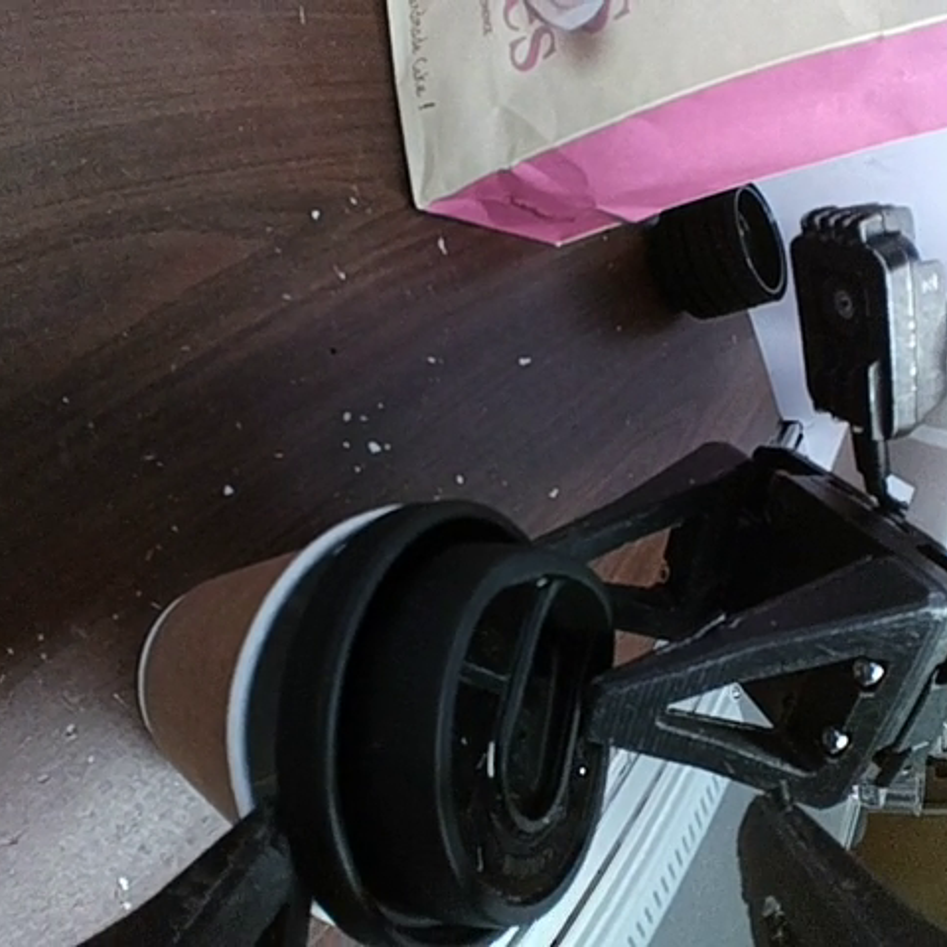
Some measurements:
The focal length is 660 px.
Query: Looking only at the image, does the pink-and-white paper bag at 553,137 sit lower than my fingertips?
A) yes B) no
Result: B
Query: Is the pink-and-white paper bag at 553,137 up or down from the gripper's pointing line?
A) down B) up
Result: B
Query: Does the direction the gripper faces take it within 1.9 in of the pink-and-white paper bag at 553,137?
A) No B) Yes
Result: A
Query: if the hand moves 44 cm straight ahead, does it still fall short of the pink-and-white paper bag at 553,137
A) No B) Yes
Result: A
